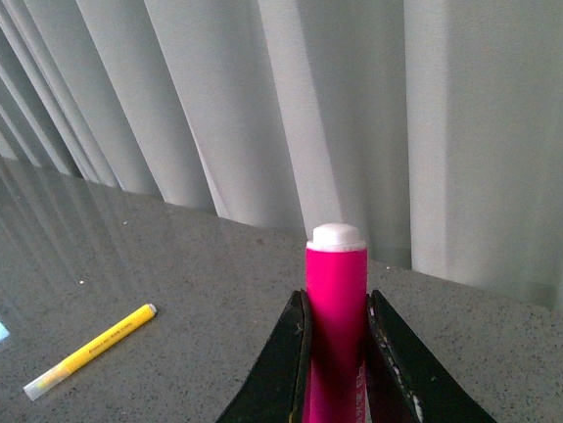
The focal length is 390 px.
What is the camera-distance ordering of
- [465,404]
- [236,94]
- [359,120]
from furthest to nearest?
[236,94] > [359,120] > [465,404]

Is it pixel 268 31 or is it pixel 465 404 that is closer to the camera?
pixel 465 404

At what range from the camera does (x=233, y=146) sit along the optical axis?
0.498 meters

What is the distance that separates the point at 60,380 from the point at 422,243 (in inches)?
14.78

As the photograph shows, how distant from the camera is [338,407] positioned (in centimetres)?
9.3

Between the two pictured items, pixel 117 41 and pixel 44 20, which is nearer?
pixel 117 41

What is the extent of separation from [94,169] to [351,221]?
0.585 m

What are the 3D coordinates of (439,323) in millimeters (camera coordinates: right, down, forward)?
(141, 100, 343)

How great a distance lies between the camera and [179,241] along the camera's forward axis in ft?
1.821

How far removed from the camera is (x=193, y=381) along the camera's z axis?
34.1cm

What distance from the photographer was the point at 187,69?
449 millimetres

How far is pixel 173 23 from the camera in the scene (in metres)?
0.423

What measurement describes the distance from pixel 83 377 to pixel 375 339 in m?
0.383

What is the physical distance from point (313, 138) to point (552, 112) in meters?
0.207

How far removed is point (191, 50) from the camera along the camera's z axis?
1.432ft

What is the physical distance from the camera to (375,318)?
0.083m

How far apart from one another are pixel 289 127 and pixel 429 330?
0.244 metres

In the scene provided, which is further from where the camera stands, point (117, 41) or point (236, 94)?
point (117, 41)

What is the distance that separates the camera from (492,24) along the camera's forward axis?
264 mm

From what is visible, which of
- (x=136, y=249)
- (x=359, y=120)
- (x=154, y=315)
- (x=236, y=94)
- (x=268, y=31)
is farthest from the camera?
(x=136, y=249)

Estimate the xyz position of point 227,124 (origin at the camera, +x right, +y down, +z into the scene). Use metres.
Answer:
(-0.066, -0.106, 0.482)

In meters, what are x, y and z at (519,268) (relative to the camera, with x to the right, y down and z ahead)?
(0.242, 0.058, 0.386)

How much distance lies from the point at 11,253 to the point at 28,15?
1.206 feet
